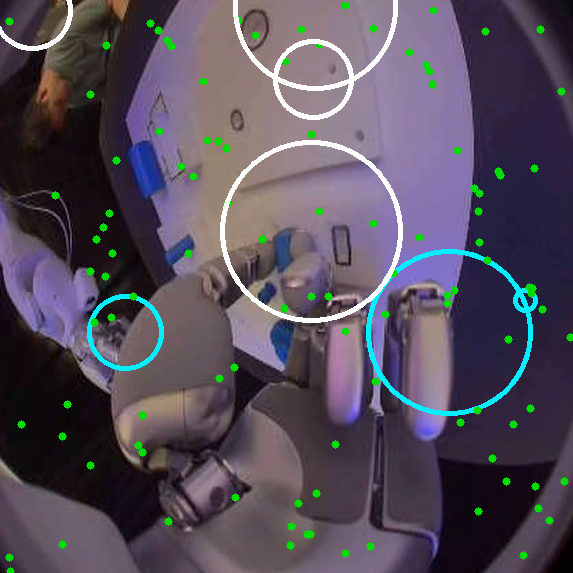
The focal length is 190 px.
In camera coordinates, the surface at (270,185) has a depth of 13.3 cm.
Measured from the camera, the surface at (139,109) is 16.0 cm away.
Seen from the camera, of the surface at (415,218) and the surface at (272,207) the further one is the surface at (272,207).
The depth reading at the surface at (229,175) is 14.7 cm.
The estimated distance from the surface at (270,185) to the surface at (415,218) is 10.1 cm.
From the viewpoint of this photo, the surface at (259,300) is 18.7 cm away.
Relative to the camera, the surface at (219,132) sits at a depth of 12.2 cm.
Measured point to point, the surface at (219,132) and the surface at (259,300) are 12.9 cm apart.
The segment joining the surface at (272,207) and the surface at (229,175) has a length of 4.8 cm.
